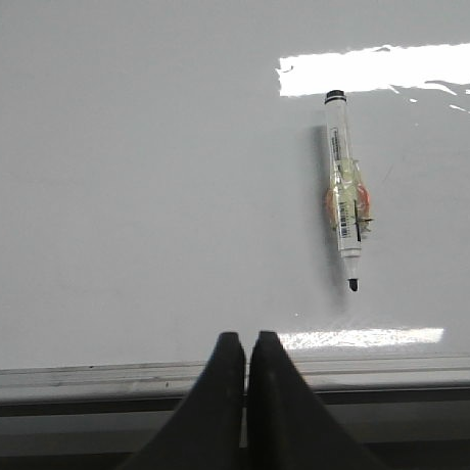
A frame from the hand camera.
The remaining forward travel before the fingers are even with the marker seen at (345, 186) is 21.9 centimeters.
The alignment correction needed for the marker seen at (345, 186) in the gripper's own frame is 6.7 centimeters right and 2.0 centimeters down.
